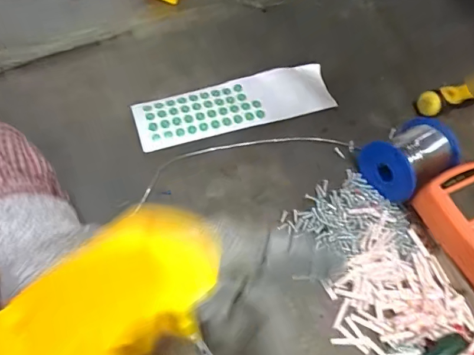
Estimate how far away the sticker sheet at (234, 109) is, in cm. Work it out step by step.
Opposite edges: (136, 129), (325, 84)
Real span: about 21.6 cm
Apparent span = sqrt((325 - 136)^2 + (129 - 84)^2) = 194 px
Focal length: about 370 px
Distance = focal length * real span / apparent span = 370 * 21.6 / 194 = 41.2 cm
